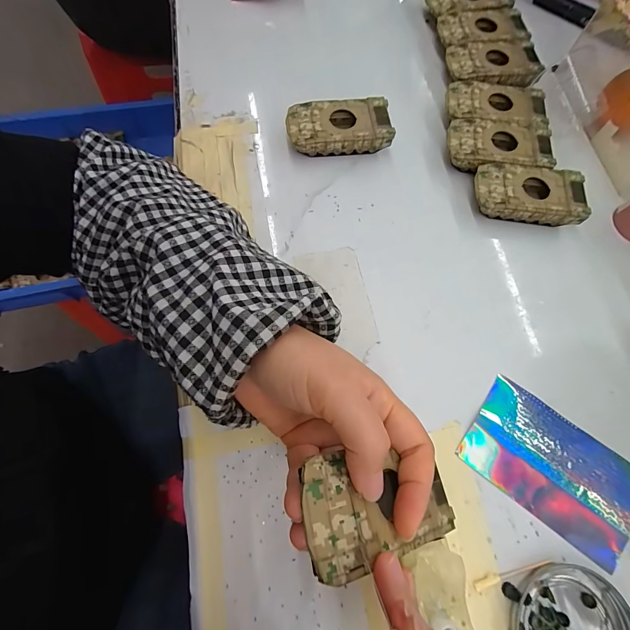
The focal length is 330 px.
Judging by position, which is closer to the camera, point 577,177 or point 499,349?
point 499,349

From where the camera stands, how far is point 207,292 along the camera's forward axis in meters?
0.177

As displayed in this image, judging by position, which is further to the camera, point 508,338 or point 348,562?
point 508,338

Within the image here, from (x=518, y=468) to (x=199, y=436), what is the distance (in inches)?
9.11

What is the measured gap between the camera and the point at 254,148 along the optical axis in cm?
32.6

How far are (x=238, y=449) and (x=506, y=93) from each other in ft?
1.375

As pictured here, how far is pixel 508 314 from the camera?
0.286m

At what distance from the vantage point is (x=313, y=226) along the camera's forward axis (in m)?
0.304

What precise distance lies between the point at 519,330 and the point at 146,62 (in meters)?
1.005

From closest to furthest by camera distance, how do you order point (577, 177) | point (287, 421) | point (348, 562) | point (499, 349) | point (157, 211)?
point (348, 562) → point (287, 421) → point (157, 211) → point (499, 349) → point (577, 177)

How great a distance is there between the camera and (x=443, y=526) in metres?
0.180

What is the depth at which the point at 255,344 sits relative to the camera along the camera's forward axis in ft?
0.511

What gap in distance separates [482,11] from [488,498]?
500 millimetres

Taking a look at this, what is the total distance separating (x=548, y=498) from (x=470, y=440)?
2.47 inches

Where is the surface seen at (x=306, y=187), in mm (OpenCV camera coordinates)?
(-8, -121, 316)

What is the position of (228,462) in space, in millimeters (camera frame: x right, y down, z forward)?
(-61, 104, 235)

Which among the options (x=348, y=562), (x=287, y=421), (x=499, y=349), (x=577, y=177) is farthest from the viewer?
(x=577, y=177)

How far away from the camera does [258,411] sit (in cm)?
19.3

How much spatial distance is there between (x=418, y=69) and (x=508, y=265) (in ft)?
0.871

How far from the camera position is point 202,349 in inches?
6.74

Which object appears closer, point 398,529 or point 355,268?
point 398,529

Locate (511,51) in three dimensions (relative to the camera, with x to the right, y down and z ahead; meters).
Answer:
(0.210, -0.282, 0.357)

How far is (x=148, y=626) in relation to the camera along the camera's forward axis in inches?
13.93
